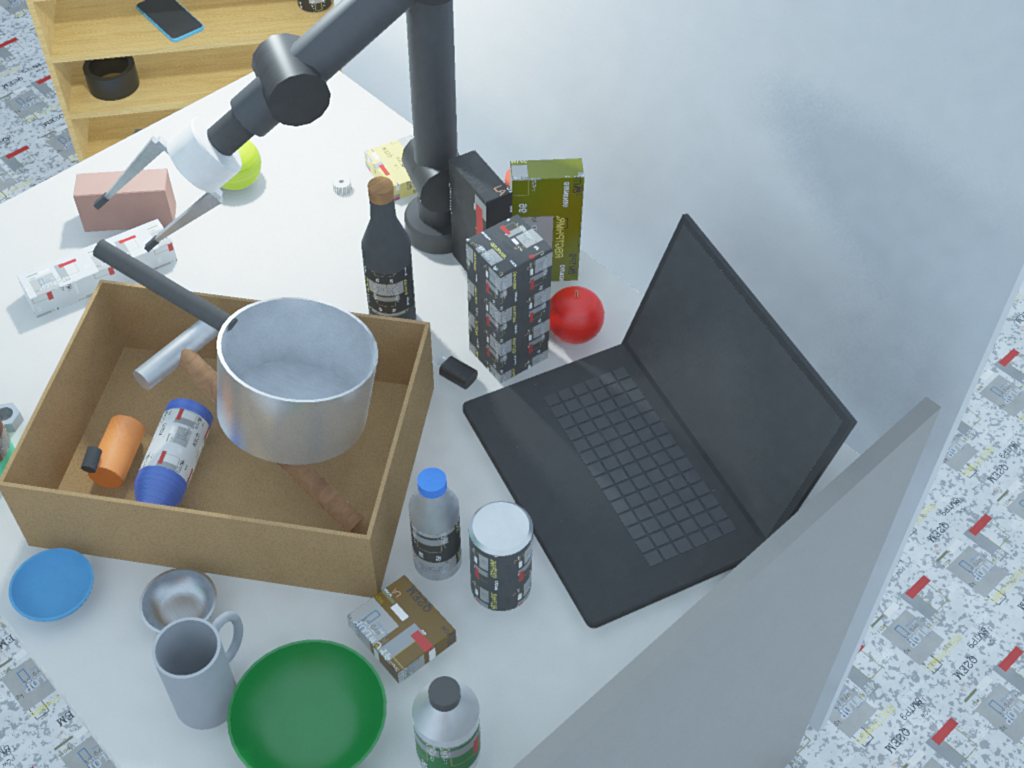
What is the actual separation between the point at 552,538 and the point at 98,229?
78.1 centimetres

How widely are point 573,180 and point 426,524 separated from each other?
0.484 metres

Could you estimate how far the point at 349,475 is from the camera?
1531mm

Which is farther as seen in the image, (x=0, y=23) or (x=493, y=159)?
(x=0, y=23)

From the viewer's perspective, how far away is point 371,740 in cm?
129.9

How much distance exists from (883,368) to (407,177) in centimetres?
69.1

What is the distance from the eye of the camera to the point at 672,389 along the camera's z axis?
1572 mm

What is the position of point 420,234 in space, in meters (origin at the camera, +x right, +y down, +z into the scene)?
(-0.121, -0.197, 1.739)

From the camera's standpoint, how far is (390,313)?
163.4cm

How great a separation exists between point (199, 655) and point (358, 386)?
12.53 inches

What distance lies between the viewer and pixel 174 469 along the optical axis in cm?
147.4

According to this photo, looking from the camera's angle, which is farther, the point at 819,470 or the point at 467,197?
the point at 467,197

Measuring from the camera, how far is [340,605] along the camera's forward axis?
1426 mm

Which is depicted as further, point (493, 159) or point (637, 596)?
point (493, 159)

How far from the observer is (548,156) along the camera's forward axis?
1841 mm

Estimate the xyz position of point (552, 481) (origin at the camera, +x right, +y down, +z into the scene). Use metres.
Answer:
(0.047, 0.112, 1.516)

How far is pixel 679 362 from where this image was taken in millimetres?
1554
